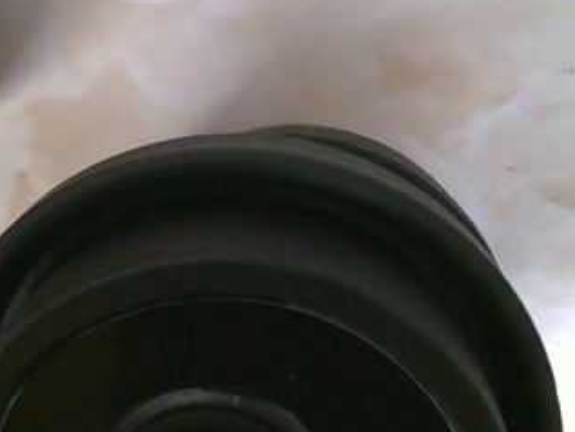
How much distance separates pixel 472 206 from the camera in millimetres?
169

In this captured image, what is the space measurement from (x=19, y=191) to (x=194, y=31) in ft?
0.20

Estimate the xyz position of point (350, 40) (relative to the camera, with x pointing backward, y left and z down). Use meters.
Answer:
(-0.167, -0.014, -0.040)

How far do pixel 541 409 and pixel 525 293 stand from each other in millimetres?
75

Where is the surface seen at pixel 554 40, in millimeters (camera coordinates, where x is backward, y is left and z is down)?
(-163, -59, -39)

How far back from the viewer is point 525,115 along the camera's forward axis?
166 mm

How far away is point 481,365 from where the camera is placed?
0.313 ft

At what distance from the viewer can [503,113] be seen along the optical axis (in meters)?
0.17

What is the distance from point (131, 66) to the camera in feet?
0.56

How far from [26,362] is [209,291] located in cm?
2.3

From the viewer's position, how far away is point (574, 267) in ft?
0.55

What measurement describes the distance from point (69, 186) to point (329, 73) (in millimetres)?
90

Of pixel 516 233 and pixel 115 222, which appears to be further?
pixel 516 233

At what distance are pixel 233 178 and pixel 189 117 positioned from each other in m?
0.09

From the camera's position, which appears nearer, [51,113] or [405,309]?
[405,309]

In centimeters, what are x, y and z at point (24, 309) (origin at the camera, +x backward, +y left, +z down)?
(-8.3, 3.1, 1.1)

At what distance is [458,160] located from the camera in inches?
6.61

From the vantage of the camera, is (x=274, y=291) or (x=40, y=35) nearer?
(x=274, y=291)

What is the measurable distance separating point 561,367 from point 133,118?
0.385 ft

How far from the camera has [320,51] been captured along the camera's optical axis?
168 mm

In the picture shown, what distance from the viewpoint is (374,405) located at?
8.3 centimetres
